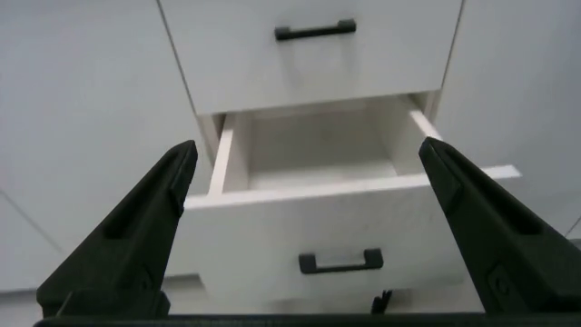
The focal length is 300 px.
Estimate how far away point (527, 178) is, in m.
0.557
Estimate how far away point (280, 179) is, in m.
0.577
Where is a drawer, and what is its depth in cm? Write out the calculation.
Position in the image: (249, 72)
Edge pixels: (178, 57), (448, 57)
Apparent span = 448 - 178 = 270 px
Actual span: about 35.5 cm
Depth = focal length * actual span / apparent span = 300 * 35.5 / 270 = 39.4 cm
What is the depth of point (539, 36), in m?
0.385
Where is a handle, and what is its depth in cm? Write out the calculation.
Position in the image: (346, 26)
Edge pixels: (275, 34), (355, 25)
Apparent span = sqrt((355 - 275)^2 + (34 - 25)^2) = 81 px
Actual span: about 9.7 cm
Depth = focal length * actual span / apparent span = 300 * 9.7 / 81 = 35.9 cm
